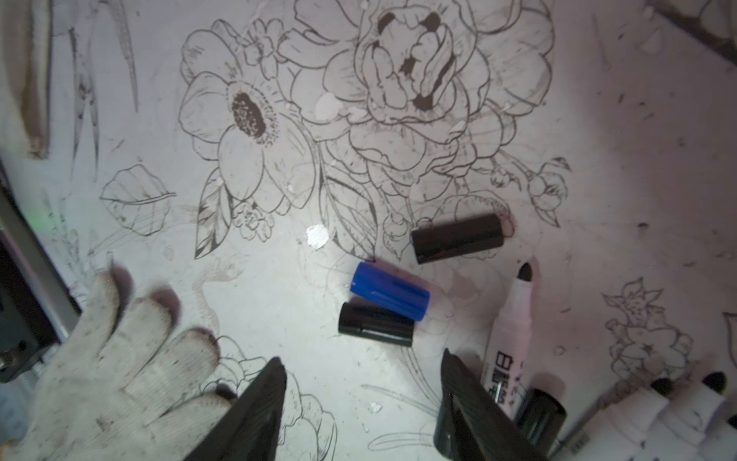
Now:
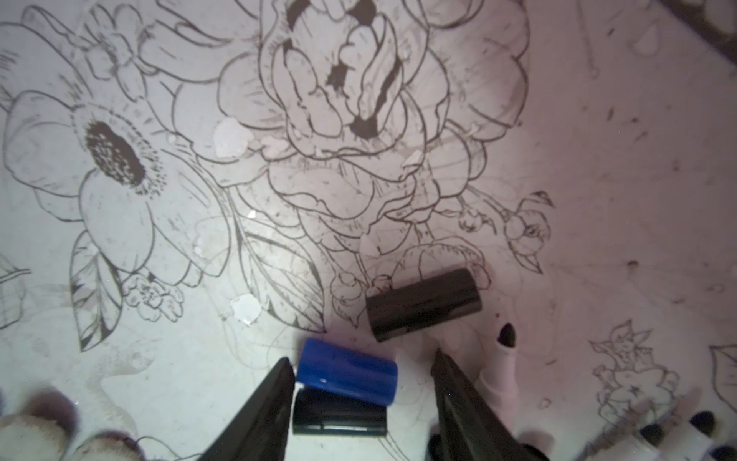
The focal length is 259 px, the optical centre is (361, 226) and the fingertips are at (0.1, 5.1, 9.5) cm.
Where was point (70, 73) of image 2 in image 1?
[232, 61]
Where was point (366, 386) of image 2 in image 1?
[402, 300]
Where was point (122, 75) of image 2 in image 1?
[264, 63]
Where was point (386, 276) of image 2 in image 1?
[428, 218]
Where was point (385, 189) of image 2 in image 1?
[434, 149]
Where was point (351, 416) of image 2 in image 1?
[385, 324]
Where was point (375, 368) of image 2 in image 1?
[411, 291]
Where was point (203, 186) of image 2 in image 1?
[302, 140]
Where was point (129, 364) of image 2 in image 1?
[225, 273]
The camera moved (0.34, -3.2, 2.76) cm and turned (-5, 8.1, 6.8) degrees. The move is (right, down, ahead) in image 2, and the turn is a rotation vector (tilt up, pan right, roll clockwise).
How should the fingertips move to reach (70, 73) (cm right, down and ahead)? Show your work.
Match in image 1: (232, 61)
Lens distortion: small
With the camera's turn undone = (232, 61) rotated by (5, -8.1, -6.8) degrees = (148, 31)
Shift in x = 148 − 70 = 78 px
Pixels from centre = 148 − 361 = -213 px
Depth = (focal length × move right − pixels from centre × move ahead) / shift = (259 × 0.34 − (-213) × 2.76) / 78 = (88.06 − (-587.88)) / 78 = 675.94 / 78 = 8.7 cm
Right of the camera ≈ -9.8 cm
Down from the camera ≈ -4.8 cm
From the fingertips = (right, down, depth) − fingertips = (-9.8, -4.8, 8.7) − (0.1, 5.1, 9.5) = (-9.9, -9.9, -0.8) cm
Between the fingers? no
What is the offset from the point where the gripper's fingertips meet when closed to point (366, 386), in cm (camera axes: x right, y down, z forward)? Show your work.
Match in image 1: (402, 300)
Lens distortion: small
With the camera's turn undone = (402, 300) rotated by (5, -8.1, -6.8) degrees = (372, 272)
Shift in y = 272 − 386 = -114 px
Pixels from centre = 272 − 226 = 46 px
Depth = (focal length × move down − pixels from centre × move ahead) / shift = (259 × (-3.2) − 46 × 2.76) / (-114) = (-828.8 − 126.96) / (-114) = -955.76 / (-114) = 8.4 cm
Right of the camera ≈ 0.1 cm
Down from the camera ≈ 4.8 cm
From the fingertips = (right, down, depth) − fingertips = (0.1, 4.8, 8.4) − (0.1, 5.1, 9.5) = (0.0, -0.3, -1.1) cm
Between the fingers? yes
